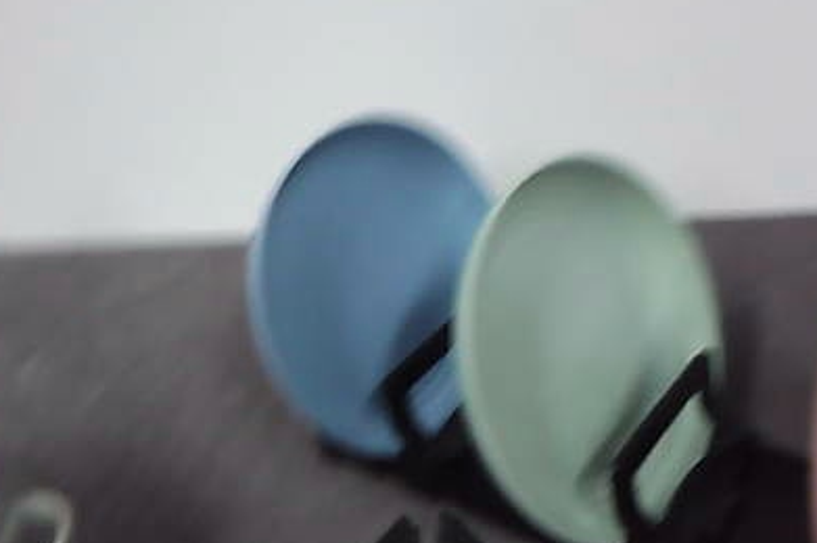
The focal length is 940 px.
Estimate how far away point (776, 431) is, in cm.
55.5
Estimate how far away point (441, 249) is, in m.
0.60
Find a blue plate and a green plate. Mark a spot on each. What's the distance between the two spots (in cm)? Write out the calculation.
Blue plate: pixel (375, 214), depth ~ 57.0 cm
Green plate: pixel (588, 301), depth ~ 50.3 cm
Gap across the image ~ 12.9 cm
Depth gap = 57.0 - 50.3 = 6.7 cm
Distance = sqrt(gap across the image**2 + depth gap**2) = sqrt(12.9**2 + 6.7**2) = 14.5 cm
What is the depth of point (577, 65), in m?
0.71
